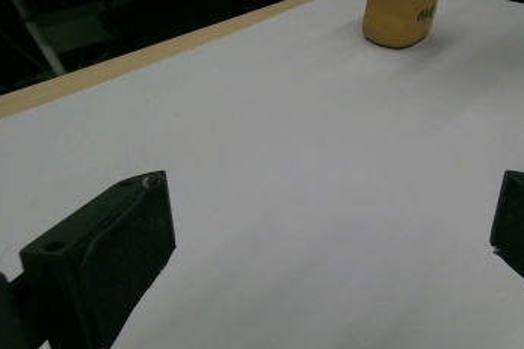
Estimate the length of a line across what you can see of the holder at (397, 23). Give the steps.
Actual span ~ 7.4 cm
Edges: (363, 24), (431, 24)
Span in pixels = 431 - 363 = 68 px
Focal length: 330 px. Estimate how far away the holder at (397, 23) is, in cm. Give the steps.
Distance from the camera = focal length * actual span / span in pixels = 330 * 7.4 / 68 = 35.9 cm
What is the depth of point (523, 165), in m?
0.227
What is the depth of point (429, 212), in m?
0.199
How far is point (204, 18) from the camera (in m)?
1.073
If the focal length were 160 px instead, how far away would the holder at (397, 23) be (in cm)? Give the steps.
Distance from the camera = focal length * actual span / span in pixels = 160 * 7.4 / 68 = 17.4 cm
